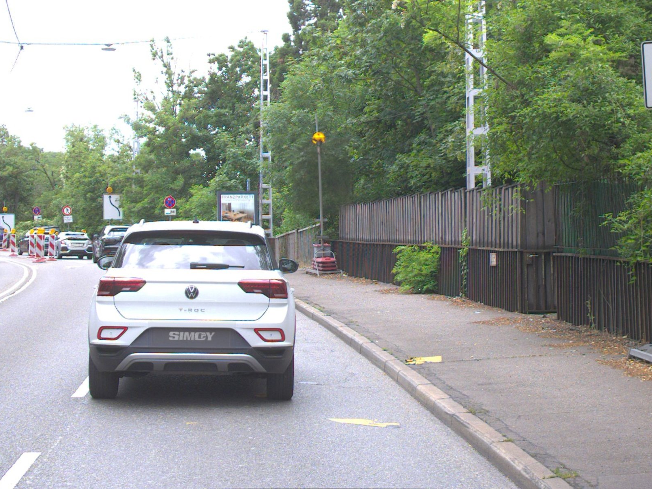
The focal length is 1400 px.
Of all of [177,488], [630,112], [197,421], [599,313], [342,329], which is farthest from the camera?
[342,329]

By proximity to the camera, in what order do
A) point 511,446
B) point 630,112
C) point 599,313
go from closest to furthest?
1. point 511,446
2. point 630,112
3. point 599,313

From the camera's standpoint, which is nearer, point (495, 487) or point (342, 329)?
point (495, 487)

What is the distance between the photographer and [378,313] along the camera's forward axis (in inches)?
868

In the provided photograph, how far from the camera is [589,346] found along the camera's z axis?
1534cm

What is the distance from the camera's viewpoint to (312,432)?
34.8 ft

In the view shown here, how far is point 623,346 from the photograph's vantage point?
49.9 ft

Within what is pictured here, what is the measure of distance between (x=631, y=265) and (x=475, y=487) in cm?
762

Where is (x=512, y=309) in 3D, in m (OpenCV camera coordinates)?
(2.88, 1.00, 21.66)

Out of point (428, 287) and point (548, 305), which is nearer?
point (548, 305)

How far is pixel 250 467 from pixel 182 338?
2271 mm

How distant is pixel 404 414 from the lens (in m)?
11.6

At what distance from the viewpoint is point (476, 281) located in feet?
79.3

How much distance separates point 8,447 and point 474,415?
3495mm

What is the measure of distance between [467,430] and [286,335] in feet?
5.53

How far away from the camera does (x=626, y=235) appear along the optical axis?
13.9 m

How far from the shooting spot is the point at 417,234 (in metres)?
30.2

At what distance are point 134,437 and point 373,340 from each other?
7842 millimetres

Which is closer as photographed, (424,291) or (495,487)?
(495,487)

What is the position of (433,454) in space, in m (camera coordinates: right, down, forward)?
(0.73, 1.42, 9.52)

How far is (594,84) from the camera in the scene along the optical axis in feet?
50.2

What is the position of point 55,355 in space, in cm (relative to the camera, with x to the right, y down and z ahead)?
(-320, 130, 1647)

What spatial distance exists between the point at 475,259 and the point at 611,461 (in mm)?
16013
